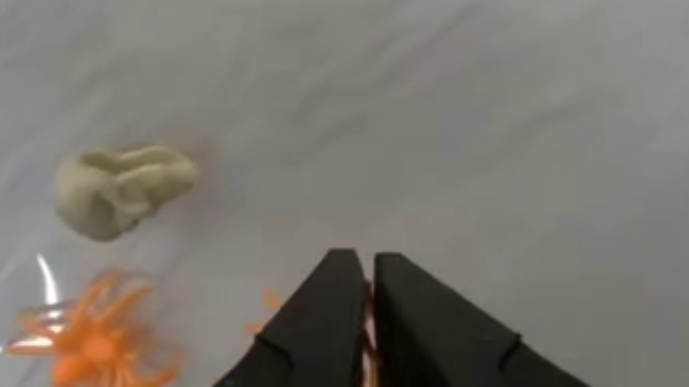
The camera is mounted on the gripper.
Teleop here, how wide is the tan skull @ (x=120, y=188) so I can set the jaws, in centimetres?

1.5 centimetres.

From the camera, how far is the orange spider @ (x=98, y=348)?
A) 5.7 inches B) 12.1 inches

A

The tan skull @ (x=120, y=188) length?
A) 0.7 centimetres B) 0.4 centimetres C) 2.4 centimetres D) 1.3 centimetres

C

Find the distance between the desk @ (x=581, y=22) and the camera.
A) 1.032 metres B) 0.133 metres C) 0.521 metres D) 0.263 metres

B

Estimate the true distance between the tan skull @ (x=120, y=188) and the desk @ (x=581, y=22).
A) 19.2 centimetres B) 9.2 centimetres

B

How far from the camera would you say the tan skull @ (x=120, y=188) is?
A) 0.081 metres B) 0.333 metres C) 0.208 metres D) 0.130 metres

D

